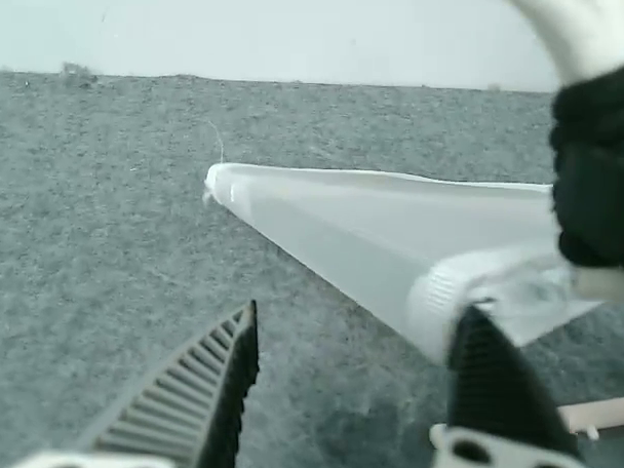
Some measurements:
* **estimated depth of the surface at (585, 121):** 0.074 m
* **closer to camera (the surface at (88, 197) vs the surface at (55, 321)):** The surface at (55, 321)
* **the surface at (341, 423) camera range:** 0.244 m
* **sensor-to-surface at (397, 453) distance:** 0.236 m
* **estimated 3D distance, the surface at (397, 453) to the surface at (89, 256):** 0.238 m
